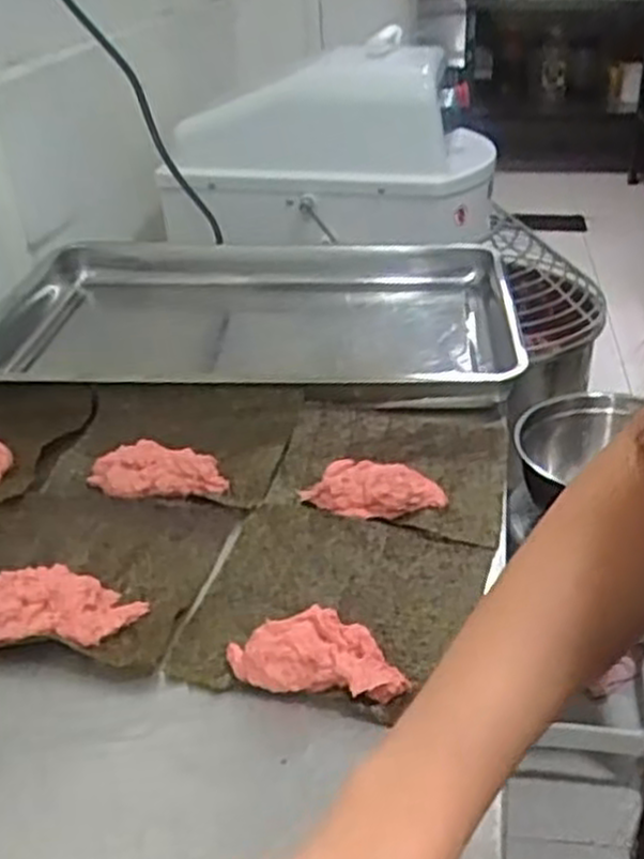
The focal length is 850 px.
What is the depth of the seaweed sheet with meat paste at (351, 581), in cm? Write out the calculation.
Endpoints: (166, 670), (490, 552)
True span ≈ 25.3 cm
Span in pixels = √((490 - 166)² + (670 - 552)²) = 345 px
Depth = focal length · true span / span in pixels = 850 · 25.3 / 345 = 62.3 cm
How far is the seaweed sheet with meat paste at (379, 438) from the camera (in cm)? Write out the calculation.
Endpoints: (289, 440), (504, 486)
True span ≈ 20.4 cm
Span in pixels = √((504 - 289)² + (486 - 440)²) = 220 px
Depth = focal length · true span / span in pixels = 850 · 20.4 / 220 = 78.8 cm
